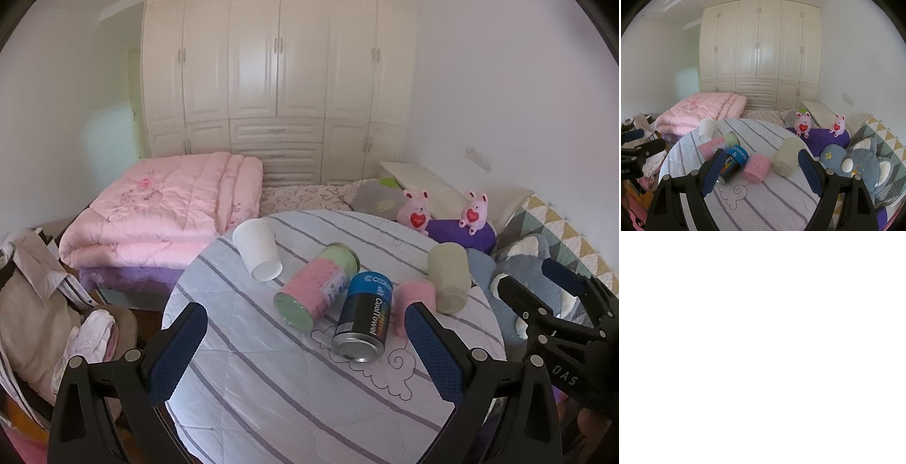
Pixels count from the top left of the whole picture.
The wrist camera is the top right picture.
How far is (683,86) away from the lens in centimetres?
239.7

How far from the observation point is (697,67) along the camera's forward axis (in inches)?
109.70

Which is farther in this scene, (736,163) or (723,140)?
(723,140)

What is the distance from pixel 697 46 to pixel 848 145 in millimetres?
4228

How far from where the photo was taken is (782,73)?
180.4 cm

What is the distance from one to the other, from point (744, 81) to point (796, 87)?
97.5 centimetres

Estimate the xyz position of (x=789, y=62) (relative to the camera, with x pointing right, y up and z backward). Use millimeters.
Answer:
(498, 1044, -1696)

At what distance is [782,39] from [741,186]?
2065 mm

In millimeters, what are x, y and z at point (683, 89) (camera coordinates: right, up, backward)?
(-2183, 920, -2440)

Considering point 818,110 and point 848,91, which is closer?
point 848,91

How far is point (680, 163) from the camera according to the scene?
28.1cm

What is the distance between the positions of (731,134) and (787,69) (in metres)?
1.800

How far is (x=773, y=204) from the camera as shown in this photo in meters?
0.206

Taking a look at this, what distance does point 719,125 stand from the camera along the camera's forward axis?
507 mm

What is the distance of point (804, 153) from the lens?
9.8 centimetres

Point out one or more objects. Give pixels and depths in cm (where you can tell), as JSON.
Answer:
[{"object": "grey plush toy", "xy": [867, 165]}, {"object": "pale beige cup", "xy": [788, 159], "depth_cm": 27.3}, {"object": "pink cup", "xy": [757, 168], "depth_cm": 25.3}, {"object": "white wardrobe", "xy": [760, 53], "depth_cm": 165.6}]

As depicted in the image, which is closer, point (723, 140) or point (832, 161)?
point (723, 140)

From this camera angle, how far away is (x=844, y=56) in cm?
90.5
